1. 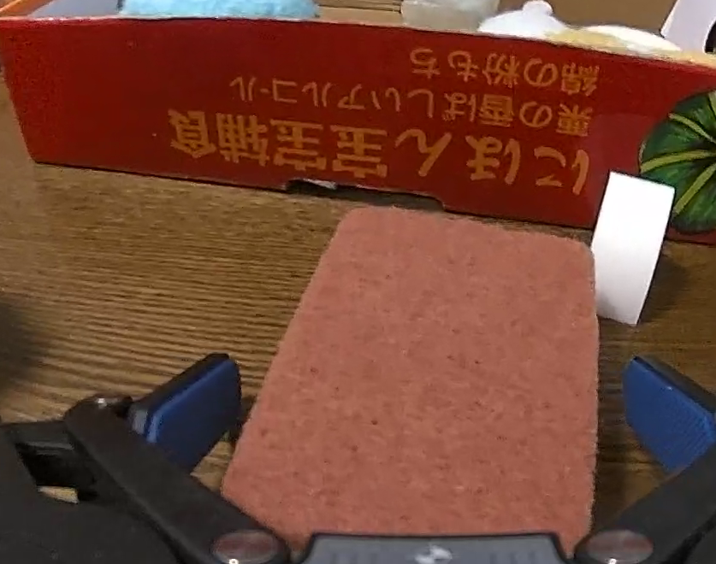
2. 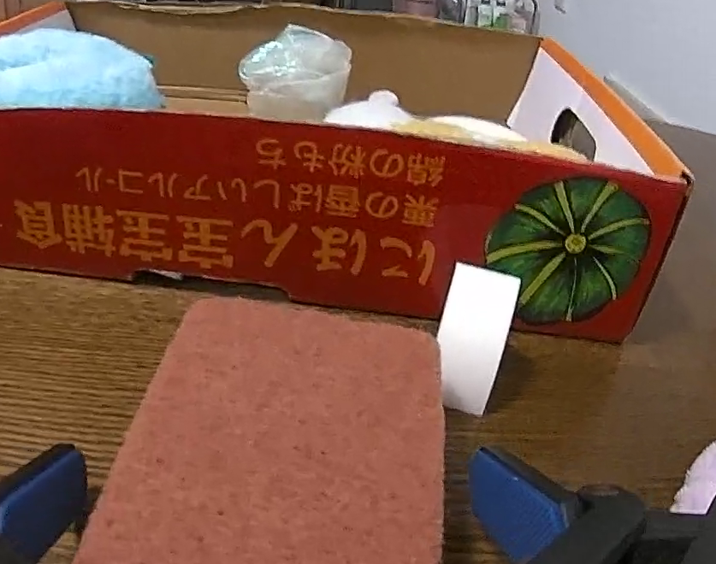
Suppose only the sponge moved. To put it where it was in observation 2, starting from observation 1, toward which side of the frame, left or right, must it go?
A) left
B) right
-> A
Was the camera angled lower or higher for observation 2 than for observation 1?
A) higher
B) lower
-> A
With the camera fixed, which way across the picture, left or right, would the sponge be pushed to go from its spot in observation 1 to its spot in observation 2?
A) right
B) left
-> B
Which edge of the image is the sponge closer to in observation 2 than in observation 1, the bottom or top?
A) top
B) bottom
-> B
